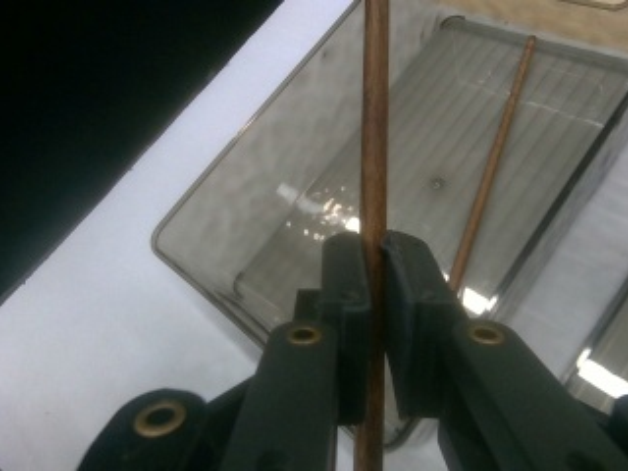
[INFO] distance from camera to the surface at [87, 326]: 31 centimeters
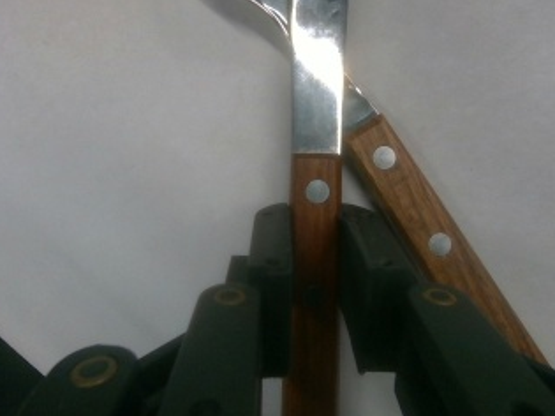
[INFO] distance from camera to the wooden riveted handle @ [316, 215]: 8 centimeters
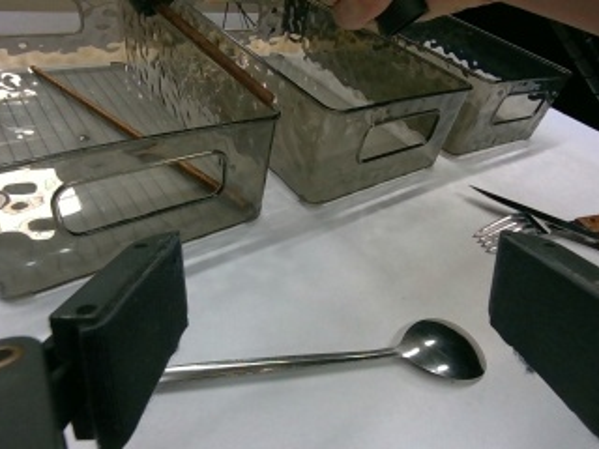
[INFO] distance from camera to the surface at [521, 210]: 32 centimeters
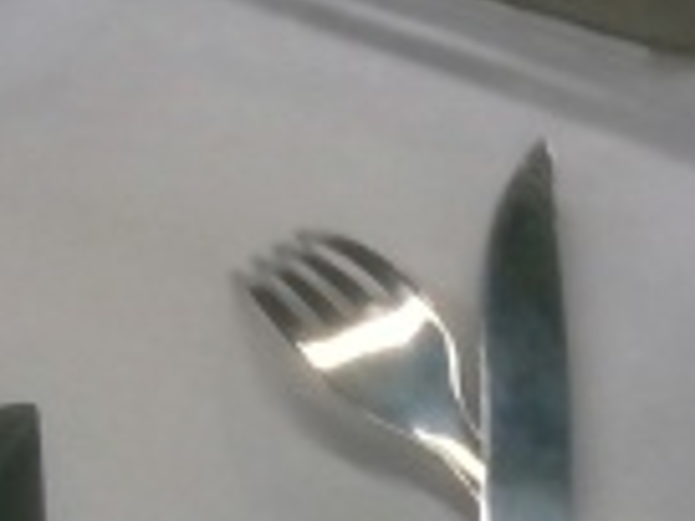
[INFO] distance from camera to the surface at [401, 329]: 20 centimeters
